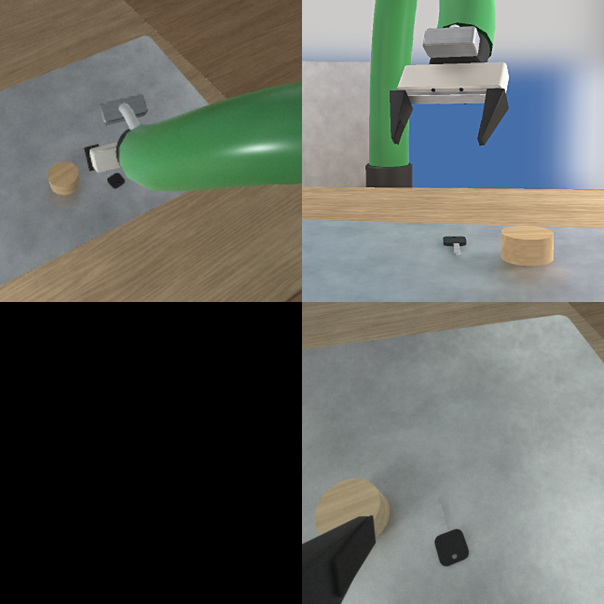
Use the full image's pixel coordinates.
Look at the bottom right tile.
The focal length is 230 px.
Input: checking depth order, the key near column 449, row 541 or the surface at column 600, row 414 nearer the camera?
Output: The key near column 449, row 541 sits closer.
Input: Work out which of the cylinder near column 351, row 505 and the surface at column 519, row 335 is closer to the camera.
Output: Looks like the cylinder near column 351, row 505.
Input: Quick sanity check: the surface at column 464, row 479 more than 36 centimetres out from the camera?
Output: No
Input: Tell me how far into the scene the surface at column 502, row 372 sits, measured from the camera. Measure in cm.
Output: Estimated at 29.8 centimetres.
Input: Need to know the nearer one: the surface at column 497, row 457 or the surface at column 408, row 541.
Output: The surface at column 408, row 541 is closest.
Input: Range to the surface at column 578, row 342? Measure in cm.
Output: Estimated at 31.9 centimetres.
